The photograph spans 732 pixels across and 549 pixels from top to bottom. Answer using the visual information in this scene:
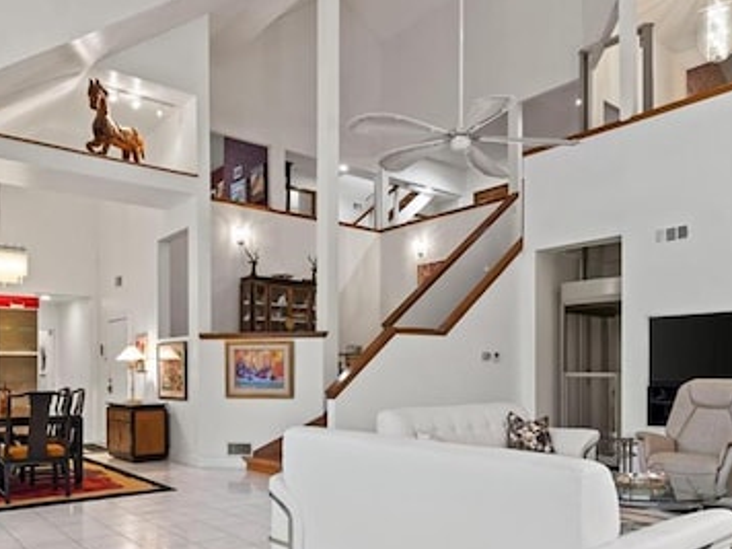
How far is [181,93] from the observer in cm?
987

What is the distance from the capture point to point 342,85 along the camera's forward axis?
13446 millimetres

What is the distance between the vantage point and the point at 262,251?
1107 centimetres

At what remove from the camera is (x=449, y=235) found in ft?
36.2

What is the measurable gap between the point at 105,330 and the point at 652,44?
9084 mm

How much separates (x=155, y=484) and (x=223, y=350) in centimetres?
191

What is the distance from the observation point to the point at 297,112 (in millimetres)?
12619

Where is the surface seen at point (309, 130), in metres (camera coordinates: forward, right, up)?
(12.76, -0.97, 2.50)

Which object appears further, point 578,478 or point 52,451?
point 52,451

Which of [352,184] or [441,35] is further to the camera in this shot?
[352,184]

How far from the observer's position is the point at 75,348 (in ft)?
41.0

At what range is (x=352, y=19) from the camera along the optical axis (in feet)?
43.5

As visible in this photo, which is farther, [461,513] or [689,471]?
[689,471]

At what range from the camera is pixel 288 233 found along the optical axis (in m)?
11.5

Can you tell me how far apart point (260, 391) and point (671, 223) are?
5.13 m

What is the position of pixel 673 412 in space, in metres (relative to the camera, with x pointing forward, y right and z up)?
(6.37, 2.70, -1.20)

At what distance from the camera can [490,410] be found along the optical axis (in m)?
6.13

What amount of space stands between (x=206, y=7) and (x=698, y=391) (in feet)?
23.5

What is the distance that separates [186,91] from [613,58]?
5.78 meters

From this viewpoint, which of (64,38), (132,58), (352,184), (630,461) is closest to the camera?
(630,461)

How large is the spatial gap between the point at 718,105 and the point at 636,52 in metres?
1.71

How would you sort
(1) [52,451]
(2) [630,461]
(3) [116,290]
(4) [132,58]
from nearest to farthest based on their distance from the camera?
(2) [630,461], (1) [52,451], (4) [132,58], (3) [116,290]

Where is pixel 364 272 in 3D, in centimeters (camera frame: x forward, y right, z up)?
(1221, 0, 4)
